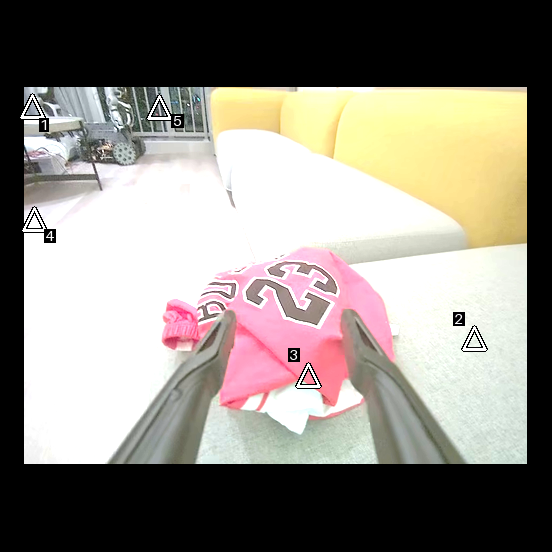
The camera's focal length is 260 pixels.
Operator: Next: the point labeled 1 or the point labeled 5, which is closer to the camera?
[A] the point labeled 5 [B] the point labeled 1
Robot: B
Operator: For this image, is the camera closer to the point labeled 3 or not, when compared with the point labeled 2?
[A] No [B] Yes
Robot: B
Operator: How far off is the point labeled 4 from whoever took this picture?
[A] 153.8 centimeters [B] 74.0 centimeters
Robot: A
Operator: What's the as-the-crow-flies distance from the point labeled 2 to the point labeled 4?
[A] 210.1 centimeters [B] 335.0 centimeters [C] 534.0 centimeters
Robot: A
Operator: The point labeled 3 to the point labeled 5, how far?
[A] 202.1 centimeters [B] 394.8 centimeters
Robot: B
